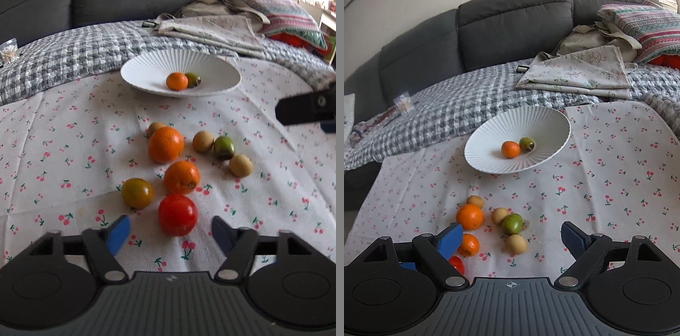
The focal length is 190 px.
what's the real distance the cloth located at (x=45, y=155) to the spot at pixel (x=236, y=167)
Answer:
approx. 10 inches
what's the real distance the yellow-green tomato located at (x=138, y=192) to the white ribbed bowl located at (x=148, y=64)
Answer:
approx. 12 inches
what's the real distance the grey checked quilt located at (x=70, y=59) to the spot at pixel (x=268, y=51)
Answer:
approx. 22 inches
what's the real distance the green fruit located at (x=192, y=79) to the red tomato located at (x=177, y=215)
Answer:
approx. 10 inches
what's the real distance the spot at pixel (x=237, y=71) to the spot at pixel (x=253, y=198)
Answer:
approx. 10 inches
